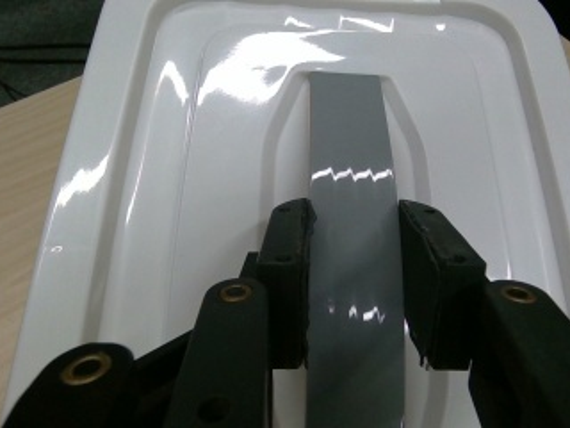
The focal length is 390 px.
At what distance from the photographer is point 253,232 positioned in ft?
0.412

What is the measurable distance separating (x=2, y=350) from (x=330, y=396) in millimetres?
294

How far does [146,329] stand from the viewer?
108mm

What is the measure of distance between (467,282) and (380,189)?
0.042 meters

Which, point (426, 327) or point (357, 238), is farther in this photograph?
point (357, 238)

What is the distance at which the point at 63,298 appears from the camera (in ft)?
0.319

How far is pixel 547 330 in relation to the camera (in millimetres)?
58

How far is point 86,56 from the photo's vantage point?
131.6 centimetres

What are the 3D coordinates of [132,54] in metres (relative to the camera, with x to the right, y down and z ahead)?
(-0.052, -0.054, 0.137)

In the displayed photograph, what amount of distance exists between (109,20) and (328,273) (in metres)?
0.121

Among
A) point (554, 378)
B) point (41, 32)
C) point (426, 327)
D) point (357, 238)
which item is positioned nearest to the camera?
point (554, 378)

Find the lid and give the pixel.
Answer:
(496,134)

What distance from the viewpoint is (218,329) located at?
63 mm

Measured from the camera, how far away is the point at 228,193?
133 millimetres

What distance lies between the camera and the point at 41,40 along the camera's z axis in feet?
4.426

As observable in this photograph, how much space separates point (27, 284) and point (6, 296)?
0.051ft

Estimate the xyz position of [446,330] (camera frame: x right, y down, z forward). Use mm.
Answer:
(33, 24, 76)

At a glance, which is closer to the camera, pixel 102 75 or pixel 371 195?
pixel 371 195
